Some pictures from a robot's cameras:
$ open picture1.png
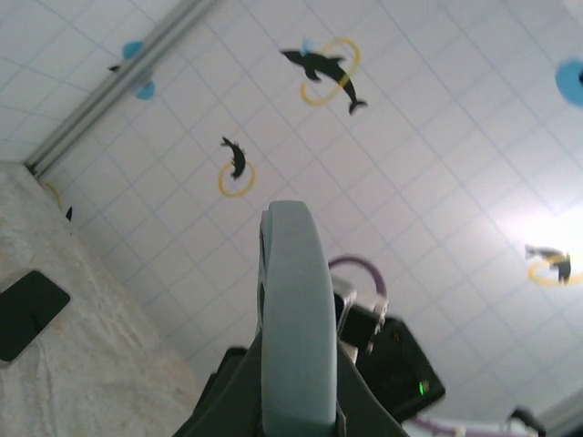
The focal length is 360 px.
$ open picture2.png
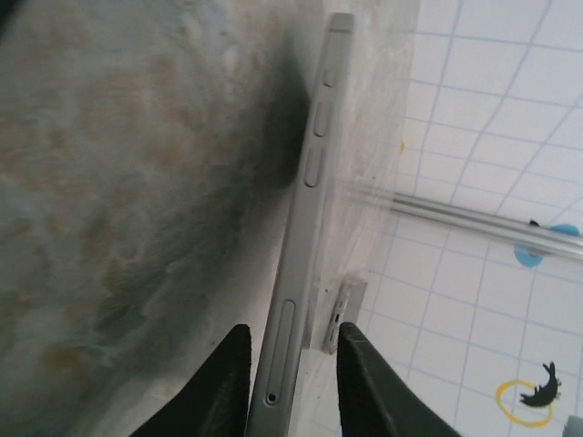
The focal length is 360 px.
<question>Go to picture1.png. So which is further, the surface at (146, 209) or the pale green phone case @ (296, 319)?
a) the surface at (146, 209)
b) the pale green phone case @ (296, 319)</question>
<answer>a)</answer>
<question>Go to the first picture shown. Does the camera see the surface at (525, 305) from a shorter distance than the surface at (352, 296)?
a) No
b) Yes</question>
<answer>a)</answer>
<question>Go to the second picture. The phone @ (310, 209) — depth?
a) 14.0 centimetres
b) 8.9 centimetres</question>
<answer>b)</answer>
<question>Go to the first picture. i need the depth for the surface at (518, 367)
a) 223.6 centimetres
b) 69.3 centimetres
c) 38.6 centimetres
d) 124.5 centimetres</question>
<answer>b)</answer>
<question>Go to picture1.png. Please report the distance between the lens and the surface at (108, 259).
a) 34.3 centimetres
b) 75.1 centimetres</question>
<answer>b)</answer>
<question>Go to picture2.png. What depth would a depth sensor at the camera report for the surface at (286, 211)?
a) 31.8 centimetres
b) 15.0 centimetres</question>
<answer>b)</answer>
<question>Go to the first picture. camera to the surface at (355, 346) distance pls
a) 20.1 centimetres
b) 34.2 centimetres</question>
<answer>a)</answer>
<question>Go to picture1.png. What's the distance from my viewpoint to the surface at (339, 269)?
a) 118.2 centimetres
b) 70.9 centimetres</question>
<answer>b)</answer>
